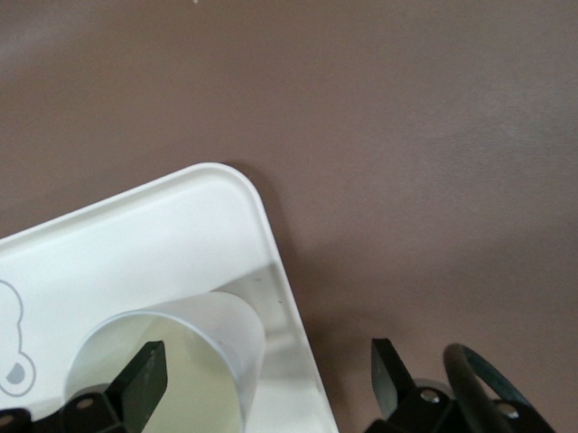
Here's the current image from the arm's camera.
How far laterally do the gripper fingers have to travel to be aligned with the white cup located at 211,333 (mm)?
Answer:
left: 23
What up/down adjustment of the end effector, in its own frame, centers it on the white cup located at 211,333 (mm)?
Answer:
up: 13
